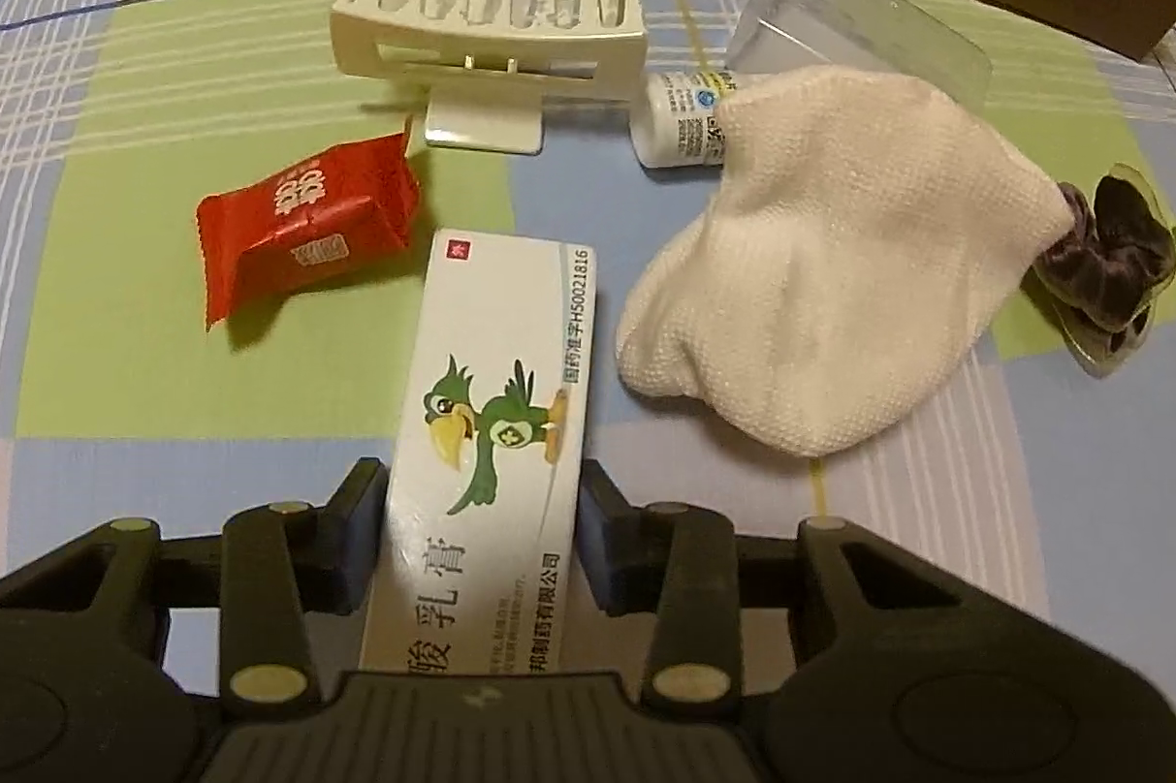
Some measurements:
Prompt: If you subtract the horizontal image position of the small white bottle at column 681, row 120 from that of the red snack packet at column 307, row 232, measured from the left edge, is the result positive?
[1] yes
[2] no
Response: 2

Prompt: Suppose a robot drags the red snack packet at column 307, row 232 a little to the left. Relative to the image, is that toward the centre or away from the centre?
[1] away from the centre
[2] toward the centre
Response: 1

